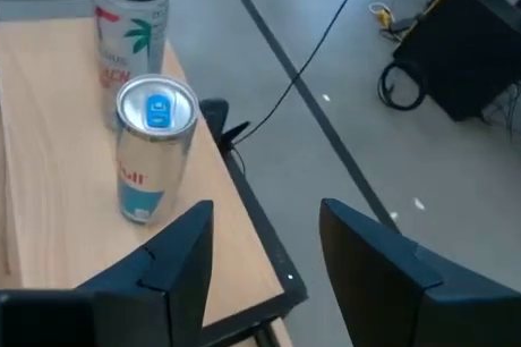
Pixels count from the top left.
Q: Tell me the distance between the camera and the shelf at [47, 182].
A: Approximately 330 mm.
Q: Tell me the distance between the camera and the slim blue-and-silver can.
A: Approximately 236 mm.
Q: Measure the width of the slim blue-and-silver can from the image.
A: About 48 mm.
